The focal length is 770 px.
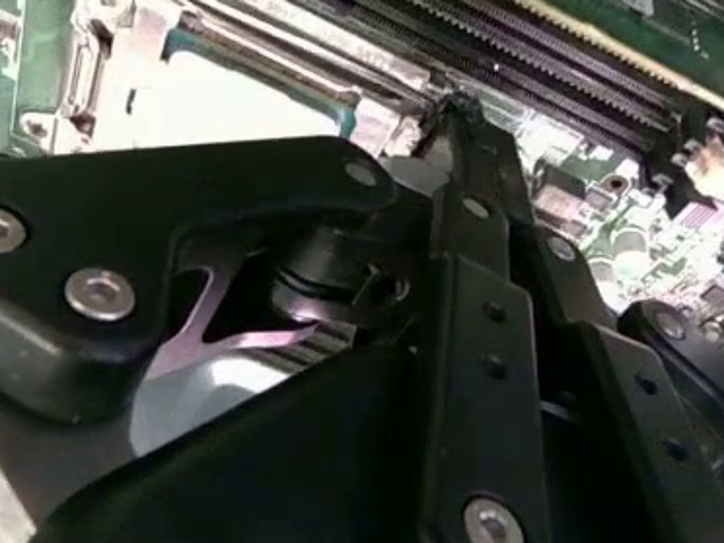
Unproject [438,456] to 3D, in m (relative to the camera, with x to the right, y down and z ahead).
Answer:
(0.007, 0.016, 0.070)

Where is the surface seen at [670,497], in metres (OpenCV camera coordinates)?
(0.031, 0.023, 0.077)

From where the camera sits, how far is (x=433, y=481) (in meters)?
0.07

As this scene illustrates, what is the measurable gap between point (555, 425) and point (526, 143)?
3.50 inches

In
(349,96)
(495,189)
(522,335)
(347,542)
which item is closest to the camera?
(347,542)

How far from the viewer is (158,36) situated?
0.519 ft

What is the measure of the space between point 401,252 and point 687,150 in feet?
0.21

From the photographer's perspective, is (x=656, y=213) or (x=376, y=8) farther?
(x=656, y=213)

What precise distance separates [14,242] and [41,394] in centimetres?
1.5

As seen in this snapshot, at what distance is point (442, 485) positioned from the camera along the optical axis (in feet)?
0.22

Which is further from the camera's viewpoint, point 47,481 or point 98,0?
point 98,0

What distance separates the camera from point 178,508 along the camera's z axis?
0.07 m

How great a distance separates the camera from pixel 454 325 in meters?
0.09

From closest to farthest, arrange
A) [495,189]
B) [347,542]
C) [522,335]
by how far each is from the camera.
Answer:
[347,542], [522,335], [495,189]

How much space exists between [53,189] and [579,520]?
0.07 metres

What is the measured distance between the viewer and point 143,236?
85 mm

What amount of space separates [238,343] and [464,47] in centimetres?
7.5

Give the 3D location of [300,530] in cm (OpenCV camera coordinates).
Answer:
(-0.5, 2.2, 6.8)

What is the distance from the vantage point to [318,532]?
0.226 feet

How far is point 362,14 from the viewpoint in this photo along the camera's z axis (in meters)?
0.15

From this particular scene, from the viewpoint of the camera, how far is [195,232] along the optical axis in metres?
0.09

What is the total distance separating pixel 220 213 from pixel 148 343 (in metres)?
0.02
